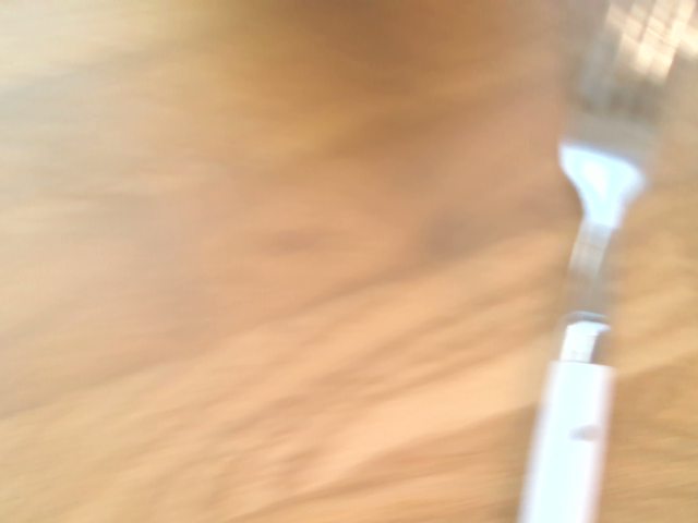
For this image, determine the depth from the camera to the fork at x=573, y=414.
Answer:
Relative to the camera, the fork at x=573, y=414 sits at a depth of 0.188 m.
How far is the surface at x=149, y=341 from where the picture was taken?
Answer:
From where the picture was taken, the surface at x=149, y=341 is about 0.191 m away.
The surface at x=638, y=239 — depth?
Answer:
From the viewpoint of this photo, the surface at x=638, y=239 is 0.198 m away.
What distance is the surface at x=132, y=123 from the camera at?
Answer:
The range from the camera to the surface at x=132, y=123 is 0.196 m.
